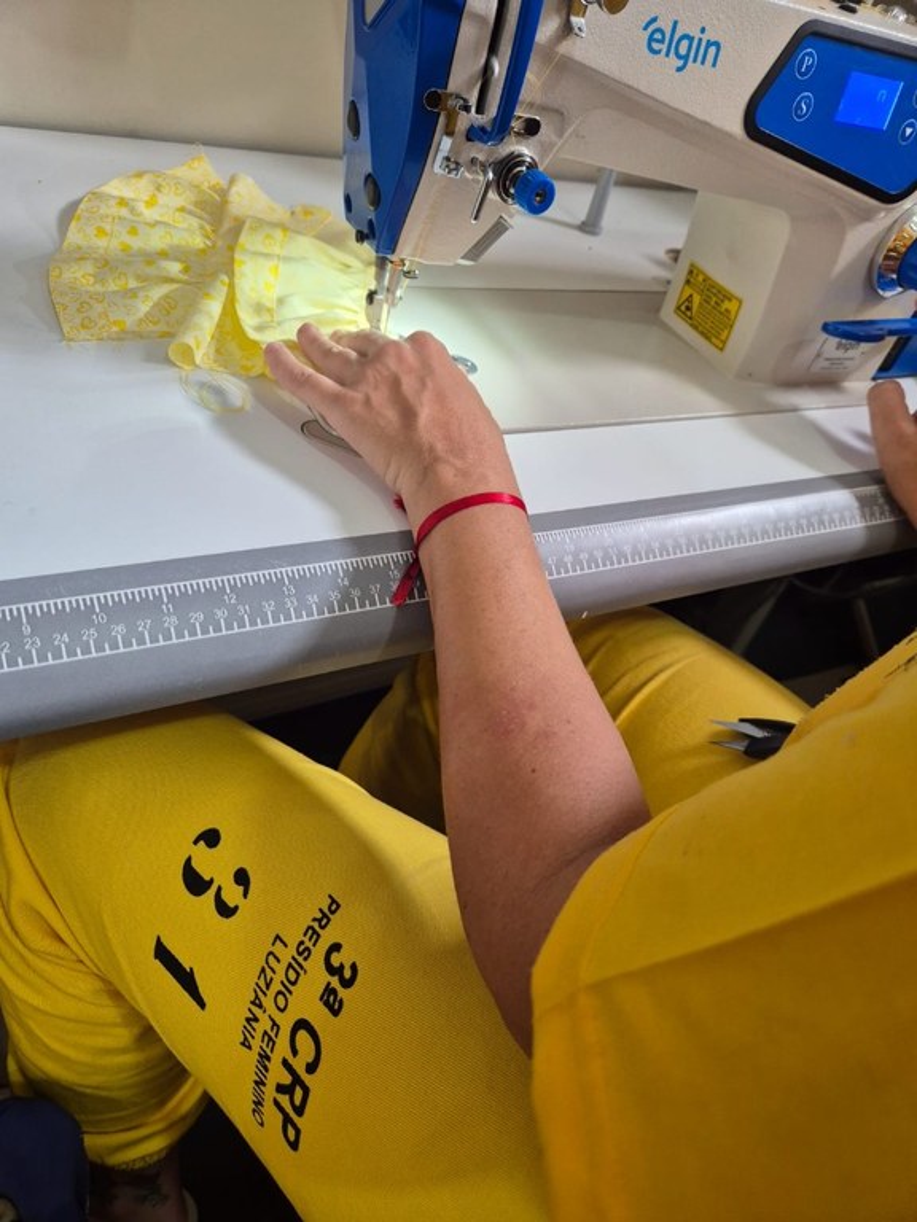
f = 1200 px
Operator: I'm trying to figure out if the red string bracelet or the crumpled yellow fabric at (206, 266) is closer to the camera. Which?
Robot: The red string bracelet
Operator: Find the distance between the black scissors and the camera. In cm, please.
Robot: 58 cm
